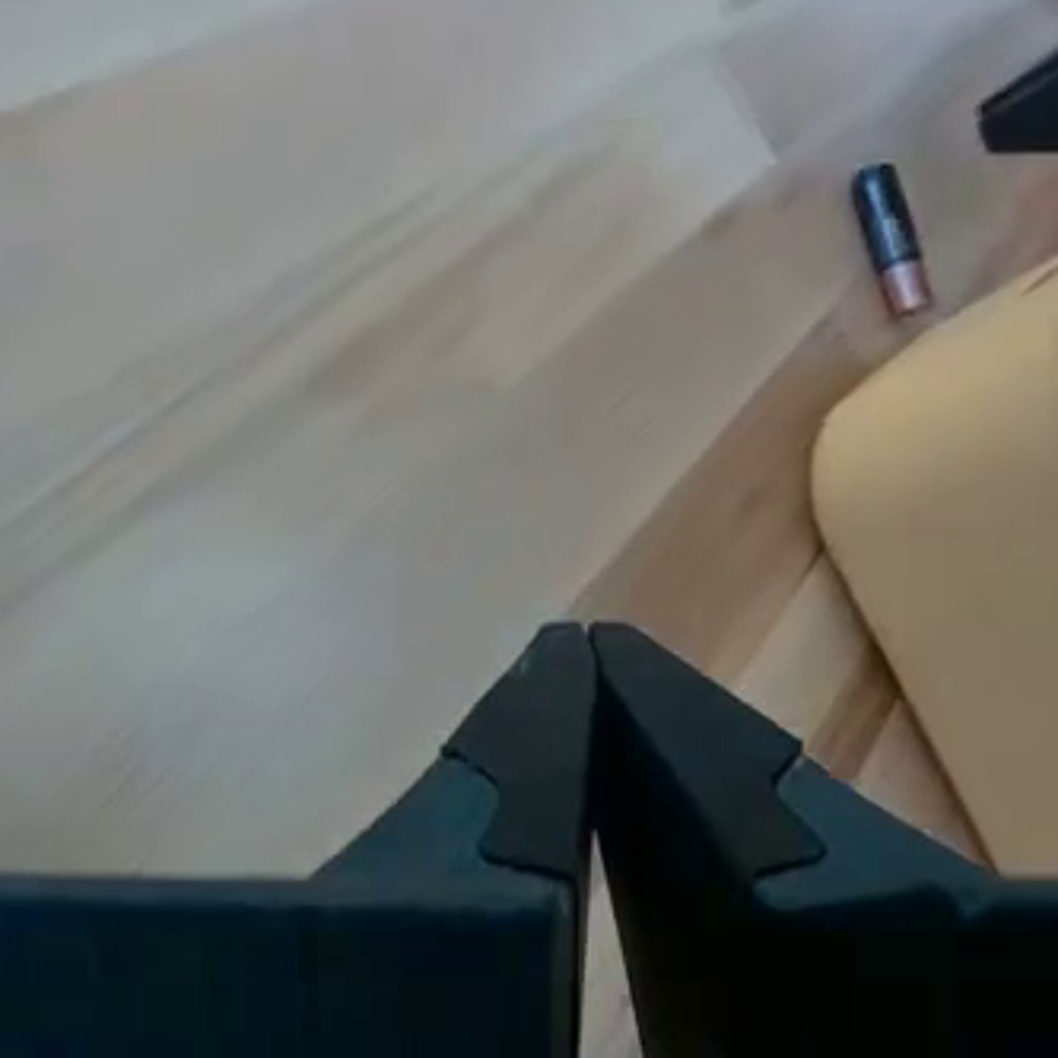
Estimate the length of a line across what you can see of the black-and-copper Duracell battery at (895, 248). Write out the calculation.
True size ≈ 5.0 cm
Edge pixels: (869, 166), (915, 312)
Apparent size = √((915 − 869)² + (312 − 166)²) = 153 px
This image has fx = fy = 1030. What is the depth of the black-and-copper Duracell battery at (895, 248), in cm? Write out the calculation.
Distance from the camera = focal length × true size ÷ apparent size = 1030 × 5.0 ÷ 153 = 33.7 cm
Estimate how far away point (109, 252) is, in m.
0.18
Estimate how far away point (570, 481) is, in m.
0.23
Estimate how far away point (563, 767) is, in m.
0.07
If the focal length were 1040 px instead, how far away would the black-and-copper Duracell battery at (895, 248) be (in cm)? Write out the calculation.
Distance from the camera = focal length × true size ÷ apparent size = 1040 × 5.0 ÷ 153 = 34.0 cm
